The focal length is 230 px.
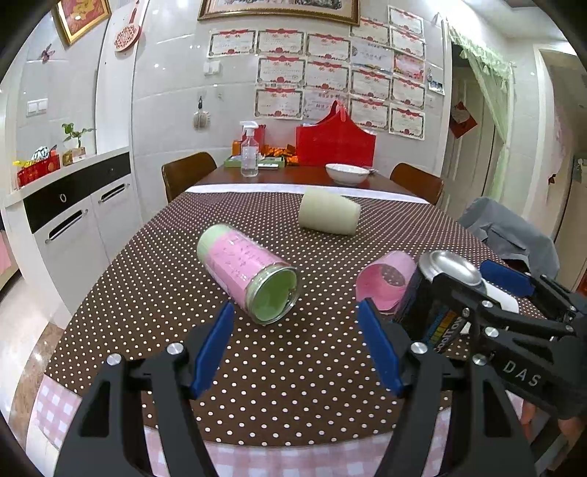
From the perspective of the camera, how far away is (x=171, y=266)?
1.005 feet

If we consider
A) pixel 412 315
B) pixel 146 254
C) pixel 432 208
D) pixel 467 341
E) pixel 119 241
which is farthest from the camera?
pixel 119 241

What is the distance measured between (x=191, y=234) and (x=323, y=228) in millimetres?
248

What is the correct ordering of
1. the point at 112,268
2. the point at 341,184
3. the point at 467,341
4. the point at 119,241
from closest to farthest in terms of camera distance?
the point at 467,341, the point at 112,268, the point at 341,184, the point at 119,241

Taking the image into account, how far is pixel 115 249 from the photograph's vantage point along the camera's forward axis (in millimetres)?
1048

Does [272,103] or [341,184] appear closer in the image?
[341,184]

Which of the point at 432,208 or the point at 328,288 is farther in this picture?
the point at 432,208

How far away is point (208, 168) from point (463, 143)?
2398 mm

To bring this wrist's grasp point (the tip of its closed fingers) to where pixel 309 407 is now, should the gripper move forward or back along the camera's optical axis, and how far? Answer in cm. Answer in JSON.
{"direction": "forward", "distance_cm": 2.1}

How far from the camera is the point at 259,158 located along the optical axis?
104.5 centimetres

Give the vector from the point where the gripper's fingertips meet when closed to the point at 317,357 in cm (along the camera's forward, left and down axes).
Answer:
(6.9, -2.2, 7.4)

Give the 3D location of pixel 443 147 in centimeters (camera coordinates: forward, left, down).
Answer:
(127.5, -107.8, -71.6)

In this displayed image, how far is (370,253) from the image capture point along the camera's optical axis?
381 mm

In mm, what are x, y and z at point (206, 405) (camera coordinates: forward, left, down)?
(142, 74, 133)

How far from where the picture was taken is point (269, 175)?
846 mm

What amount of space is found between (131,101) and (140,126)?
0.203 meters

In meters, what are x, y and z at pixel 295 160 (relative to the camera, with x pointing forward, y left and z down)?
(1.109, -0.002, -0.435)

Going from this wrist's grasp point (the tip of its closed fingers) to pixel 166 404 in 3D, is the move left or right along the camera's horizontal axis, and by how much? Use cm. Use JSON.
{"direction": "left", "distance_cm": 3.6}

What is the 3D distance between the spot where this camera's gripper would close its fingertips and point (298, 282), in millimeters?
115

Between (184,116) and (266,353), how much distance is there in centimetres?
139.3

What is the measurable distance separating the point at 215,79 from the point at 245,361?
140.1 cm

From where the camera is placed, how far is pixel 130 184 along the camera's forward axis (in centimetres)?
117.0

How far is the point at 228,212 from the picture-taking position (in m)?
0.498

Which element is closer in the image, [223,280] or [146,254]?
[223,280]

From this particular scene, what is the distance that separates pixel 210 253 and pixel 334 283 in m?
0.166

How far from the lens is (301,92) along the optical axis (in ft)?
3.554

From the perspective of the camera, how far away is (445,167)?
2.011 meters
